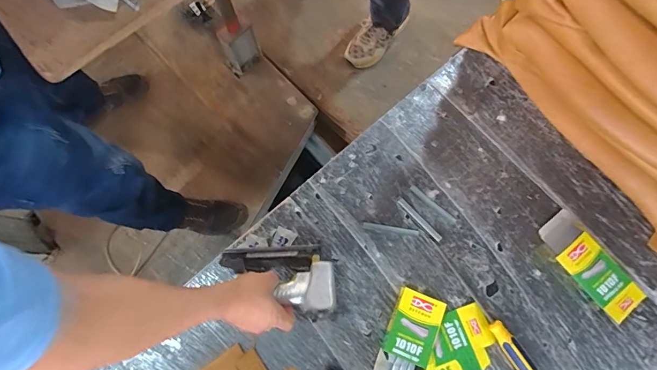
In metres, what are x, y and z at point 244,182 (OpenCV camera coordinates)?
(-0.260, -0.008, 1.226)

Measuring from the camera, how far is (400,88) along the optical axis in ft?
4.466

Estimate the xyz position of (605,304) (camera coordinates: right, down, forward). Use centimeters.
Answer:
(46.4, 20.0, 65.8)

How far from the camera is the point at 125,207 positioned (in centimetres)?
80.2

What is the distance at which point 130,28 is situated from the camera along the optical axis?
48.8 centimetres

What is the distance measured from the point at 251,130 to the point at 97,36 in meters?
0.797

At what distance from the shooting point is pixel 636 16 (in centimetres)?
50.4

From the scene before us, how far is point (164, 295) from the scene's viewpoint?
0.452m

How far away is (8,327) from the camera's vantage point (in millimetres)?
271

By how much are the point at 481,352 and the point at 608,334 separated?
0.725ft

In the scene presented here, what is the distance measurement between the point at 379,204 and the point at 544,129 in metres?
0.352

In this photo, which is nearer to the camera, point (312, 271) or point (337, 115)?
point (312, 271)

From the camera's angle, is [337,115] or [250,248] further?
[337,115]

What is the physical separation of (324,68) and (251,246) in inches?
34.68

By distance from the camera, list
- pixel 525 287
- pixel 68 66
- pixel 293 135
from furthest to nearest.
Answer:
pixel 293 135 > pixel 525 287 > pixel 68 66

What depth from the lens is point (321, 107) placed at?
1360 millimetres

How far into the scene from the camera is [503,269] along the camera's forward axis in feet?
2.300

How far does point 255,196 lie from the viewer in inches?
48.11

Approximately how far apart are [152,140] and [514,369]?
114.9 cm

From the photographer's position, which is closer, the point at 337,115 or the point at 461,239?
the point at 461,239

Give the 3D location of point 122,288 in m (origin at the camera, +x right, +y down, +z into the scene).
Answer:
(-0.218, 0.109, 0.420)

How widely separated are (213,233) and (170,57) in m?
0.631

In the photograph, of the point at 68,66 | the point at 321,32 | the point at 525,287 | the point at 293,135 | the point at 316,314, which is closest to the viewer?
the point at 68,66
